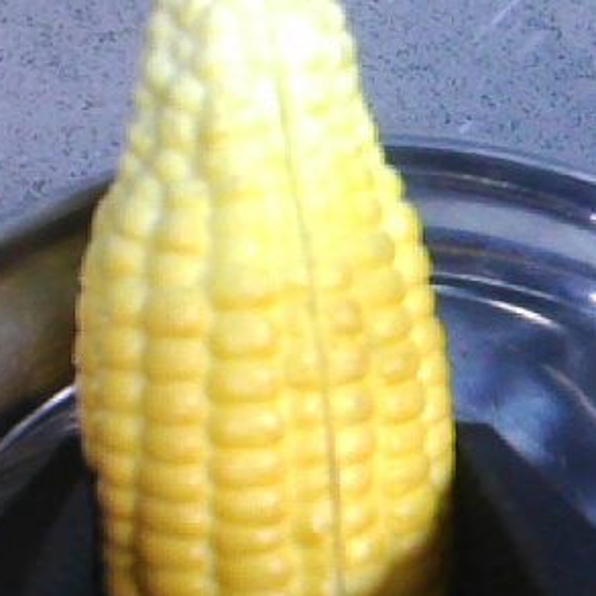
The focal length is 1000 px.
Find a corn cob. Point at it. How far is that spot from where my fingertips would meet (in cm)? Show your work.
Where the fingertips would meet: at (277, 498), depth ≈ 12.0 cm
Corn cob: at (263, 381), depth ≈ 9.1 cm
Ahead = object depth - fingertip depth = 9.1 - 12.0 = -2.9 cm
Right of the fingertips ≈ -0.1 cm
Down from the fingertips ≈ -1.8 cm
Distance = √(ahead² + right² + down²) = √((-2.9)² + (-0.1)² + (-1.8)²) = 3.4 cm
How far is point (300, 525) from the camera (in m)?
0.091
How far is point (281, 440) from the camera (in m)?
0.091
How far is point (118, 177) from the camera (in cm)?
10.1
